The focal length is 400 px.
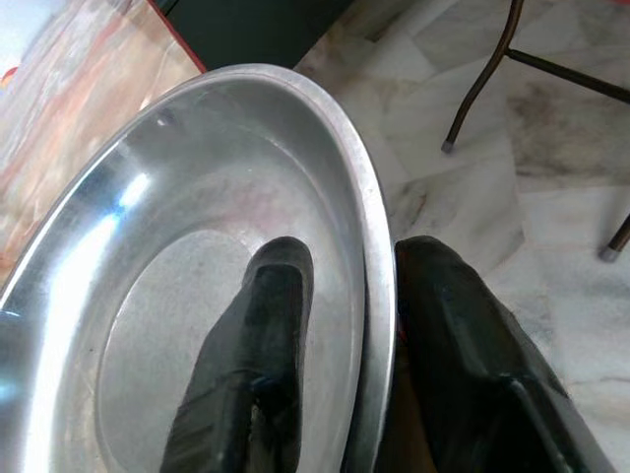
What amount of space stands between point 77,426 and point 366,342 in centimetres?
15.1

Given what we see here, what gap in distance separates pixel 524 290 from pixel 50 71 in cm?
87.5

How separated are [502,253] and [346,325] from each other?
0.82 m

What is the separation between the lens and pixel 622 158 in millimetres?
771

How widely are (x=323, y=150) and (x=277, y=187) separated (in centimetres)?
3.6

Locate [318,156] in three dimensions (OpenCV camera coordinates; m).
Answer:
(0.002, -0.023, 0.121)

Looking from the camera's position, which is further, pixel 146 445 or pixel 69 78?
pixel 69 78

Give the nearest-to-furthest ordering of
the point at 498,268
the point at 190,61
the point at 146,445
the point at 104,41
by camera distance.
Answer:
1. the point at 146,445
2. the point at 190,61
3. the point at 104,41
4. the point at 498,268

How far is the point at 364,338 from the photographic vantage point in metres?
0.07

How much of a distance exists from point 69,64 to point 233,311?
0.55 metres

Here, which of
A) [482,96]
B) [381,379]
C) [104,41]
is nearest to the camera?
[381,379]

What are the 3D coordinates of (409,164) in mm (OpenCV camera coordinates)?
(258, -179, 1048)

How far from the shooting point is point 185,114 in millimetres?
165

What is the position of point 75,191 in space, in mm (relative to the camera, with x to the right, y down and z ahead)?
(-112, -19, 188)

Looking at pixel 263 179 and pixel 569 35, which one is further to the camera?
pixel 569 35

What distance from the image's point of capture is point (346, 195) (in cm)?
10.1

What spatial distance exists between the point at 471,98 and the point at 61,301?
1.02m

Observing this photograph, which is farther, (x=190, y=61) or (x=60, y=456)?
(x=190, y=61)

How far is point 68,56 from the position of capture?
512 millimetres

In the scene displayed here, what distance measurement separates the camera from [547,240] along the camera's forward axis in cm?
78.9

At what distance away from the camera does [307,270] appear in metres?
0.09

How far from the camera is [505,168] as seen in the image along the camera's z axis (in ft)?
2.91

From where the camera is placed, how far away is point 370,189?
8.8cm
